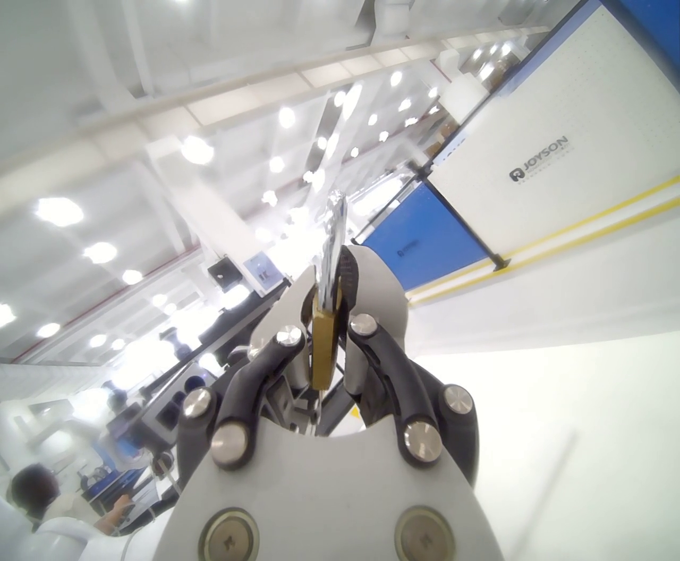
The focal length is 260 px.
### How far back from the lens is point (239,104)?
Around 2.62 metres.

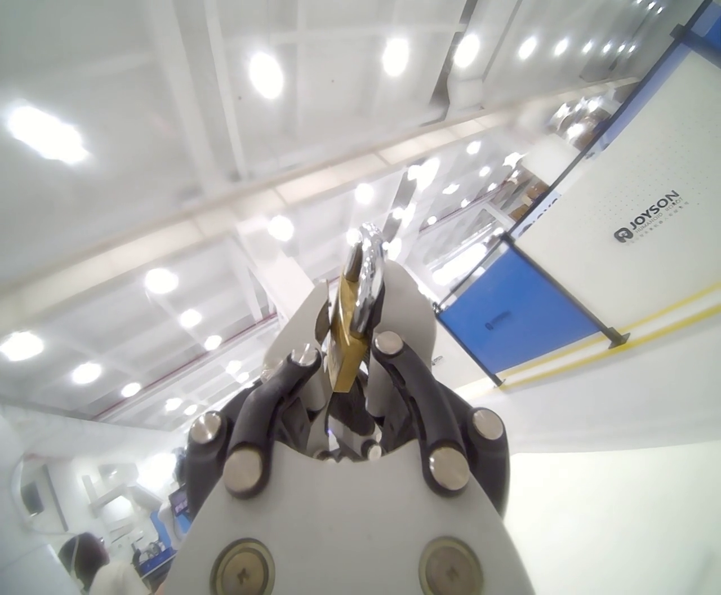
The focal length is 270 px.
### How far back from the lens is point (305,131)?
Around 3.29 metres.

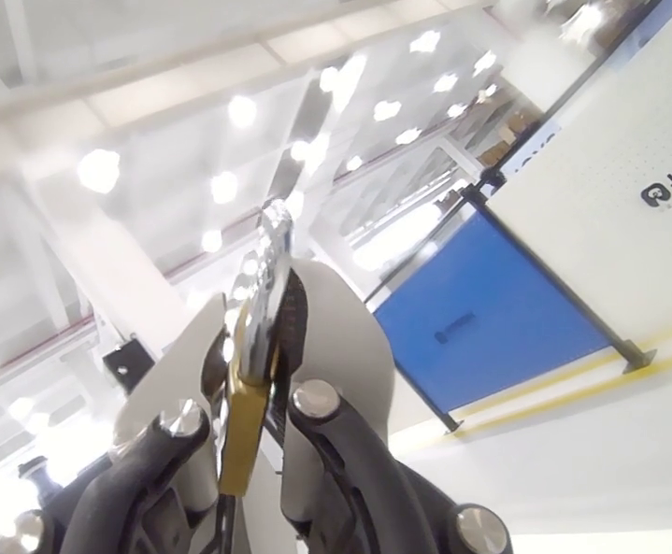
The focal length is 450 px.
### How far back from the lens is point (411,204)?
Around 7.06 metres.

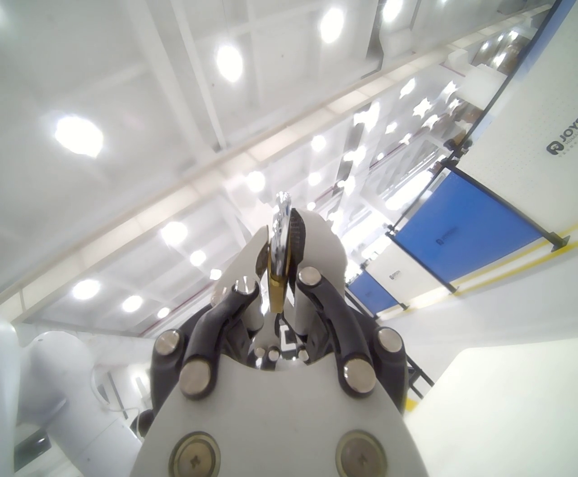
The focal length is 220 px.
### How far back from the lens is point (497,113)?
Around 1.47 metres.

